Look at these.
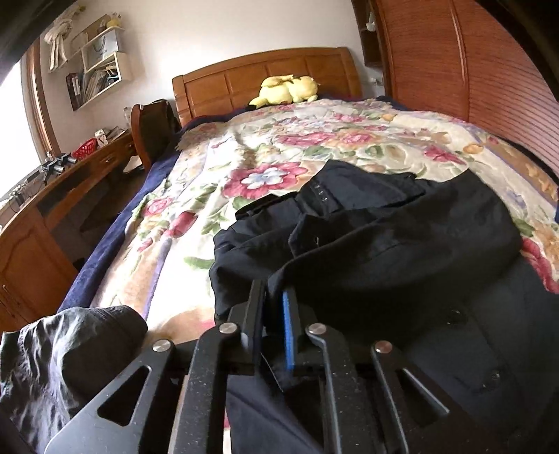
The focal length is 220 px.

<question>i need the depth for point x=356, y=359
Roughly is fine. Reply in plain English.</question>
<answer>Point x=356, y=359 is at a depth of 6 cm.</answer>
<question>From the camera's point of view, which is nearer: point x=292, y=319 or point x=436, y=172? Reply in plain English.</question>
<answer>In the depth comparison of point x=292, y=319 and point x=436, y=172, the closer one is point x=292, y=319.</answer>
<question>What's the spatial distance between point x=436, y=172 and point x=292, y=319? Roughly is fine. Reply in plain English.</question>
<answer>As the crow flies, point x=436, y=172 to point x=292, y=319 is 54 cm.</answer>
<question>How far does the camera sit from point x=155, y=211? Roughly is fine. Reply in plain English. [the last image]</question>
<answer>Along the camera's viewing axis, point x=155, y=211 is 52 cm out.</answer>
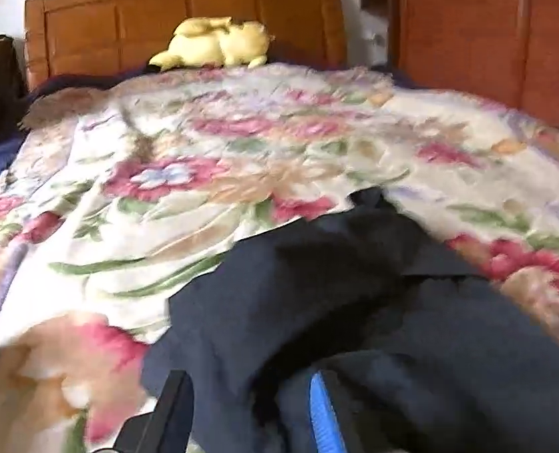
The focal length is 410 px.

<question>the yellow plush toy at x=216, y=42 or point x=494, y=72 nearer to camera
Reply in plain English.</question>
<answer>Checking the yellow plush toy at x=216, y=42 against point x=494, y=72, the one with less depth is point x=494, y=72.</answer>
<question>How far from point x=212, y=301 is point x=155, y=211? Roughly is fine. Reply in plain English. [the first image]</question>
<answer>The distance separating point x=155, y=211 and point x=212, y=301 is roughly 39 cm.</answer>
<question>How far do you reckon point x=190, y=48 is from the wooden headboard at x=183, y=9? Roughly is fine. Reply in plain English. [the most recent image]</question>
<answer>The straight-line distance between point x=190, y=48 and the wooden headboard at x=183, y=9 is 32 cm.</answer>
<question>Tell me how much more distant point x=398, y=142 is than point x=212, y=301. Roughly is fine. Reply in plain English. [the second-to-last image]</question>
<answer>Depth-wise, point x=398, y=142 exceeds point x=212, y=301 by 30 cm.</answer>
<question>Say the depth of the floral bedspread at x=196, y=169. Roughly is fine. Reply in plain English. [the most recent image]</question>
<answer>The floral bedspread at x=196, y=169 lies at roughly 69 cm from the camera.</answer>
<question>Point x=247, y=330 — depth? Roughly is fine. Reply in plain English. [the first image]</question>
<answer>Seen from the camera, point x=247, y=330 lies at a depth of 8 cm.</answer>
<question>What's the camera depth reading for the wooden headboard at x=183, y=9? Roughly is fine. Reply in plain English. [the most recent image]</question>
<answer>The depth of the wooden headboard at x=183, y=9 is 164 cm.</answer>
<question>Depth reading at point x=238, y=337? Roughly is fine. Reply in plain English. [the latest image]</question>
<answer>From the look of it, point x=238, y=337 is 25 cm from the camera.</answer>
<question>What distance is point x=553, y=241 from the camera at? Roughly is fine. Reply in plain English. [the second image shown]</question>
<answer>The distance between the lens and point x=553, y=241 is 48 cm.</answer>
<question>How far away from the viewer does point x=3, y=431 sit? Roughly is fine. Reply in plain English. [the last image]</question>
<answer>The distance between the lens and point x=3, y=431 is 23 cm.</answer>
